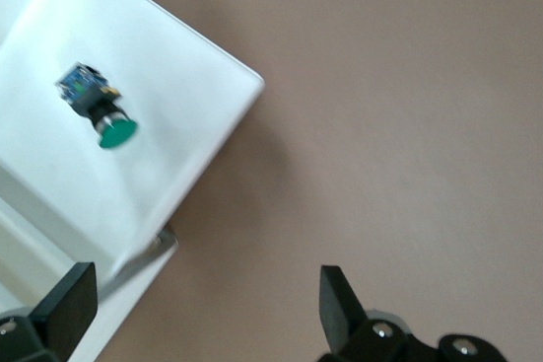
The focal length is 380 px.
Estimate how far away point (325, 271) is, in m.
0.140
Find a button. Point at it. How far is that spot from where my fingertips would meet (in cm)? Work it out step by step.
Where the fingertips would meet: at (211, 274), depth ~ 16.4 cm
Button: at (96, 108), depth ~ 34.2 cm
Ahead = object depth - fingertip depth = 34.2 - 16.4 = 17.8 cm
Right of the fingertips ~ -11.6 cm
Down from the fingertips ~ -8.4 cm
Straight-line distance = sqrt(ahead**2 + right**2 + down**2) = sqrt(17.8**2 + (-11.6)**2 + (-8.4)**2) = 22.8 cm
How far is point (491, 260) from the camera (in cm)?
36.5
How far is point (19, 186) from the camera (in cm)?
38.5
